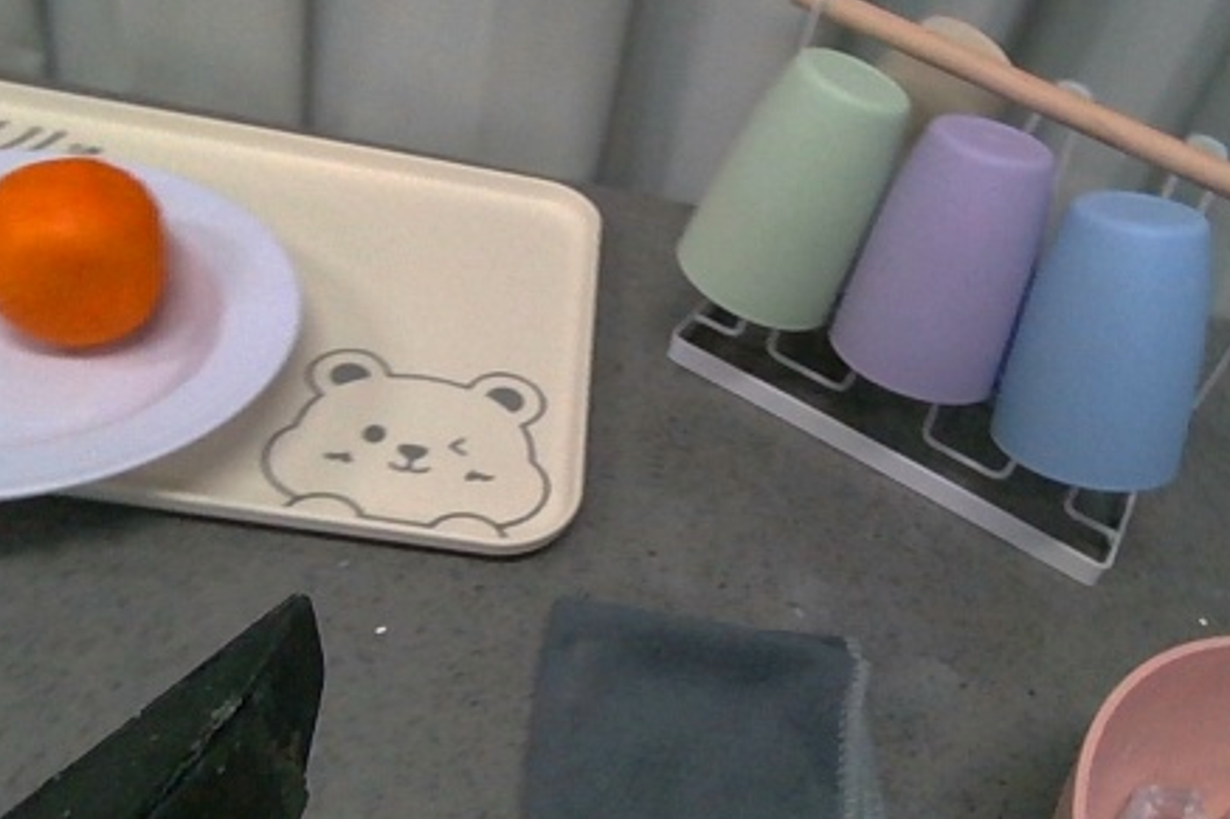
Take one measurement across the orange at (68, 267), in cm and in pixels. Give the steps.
Physical span ≈ 7.9 cm
Edges: (68, 159), (68, 353)
Apparent span = 353 − 159 = 194 px
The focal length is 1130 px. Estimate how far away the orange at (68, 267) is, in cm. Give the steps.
Depth = focal length × physical span ÷ apparent span = 1130 × 7.9 ÷ 194 = 46.0 cm
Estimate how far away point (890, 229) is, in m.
0.47
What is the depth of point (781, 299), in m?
0.50
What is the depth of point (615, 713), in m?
0.39
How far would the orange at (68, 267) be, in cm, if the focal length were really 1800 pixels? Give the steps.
Depth = focal length × physical span ÷ apparent span = 1800 × 7.9 ÷ 194 = 73.3 cm
